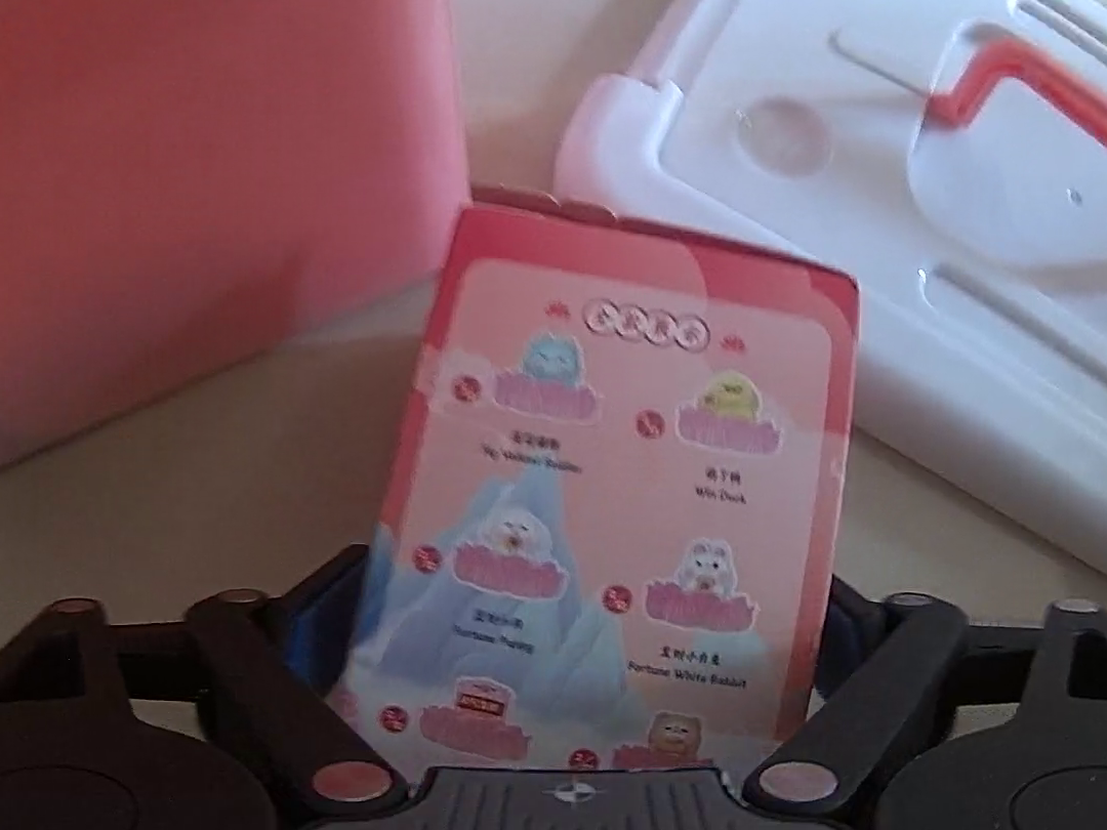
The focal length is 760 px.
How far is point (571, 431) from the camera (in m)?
0.109
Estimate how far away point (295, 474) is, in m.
0.178
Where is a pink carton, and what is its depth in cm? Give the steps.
Pixel: (604, 563)
Opposite edges: (395, 469), (830, 571)
Size in pixels = √((830 - 395)² + (571 - 469)²) = 447 px
True size ≈ 6.4 cm
Distance from the camera = focal length · true size / size in pixels = 760 · 6.4 / 447 = 10.9 cm
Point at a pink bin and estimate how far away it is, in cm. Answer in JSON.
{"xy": [108, 95], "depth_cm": 7.9}
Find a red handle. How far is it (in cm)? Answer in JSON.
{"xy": [1008, 58], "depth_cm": 15.8}
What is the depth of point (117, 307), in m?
0.129
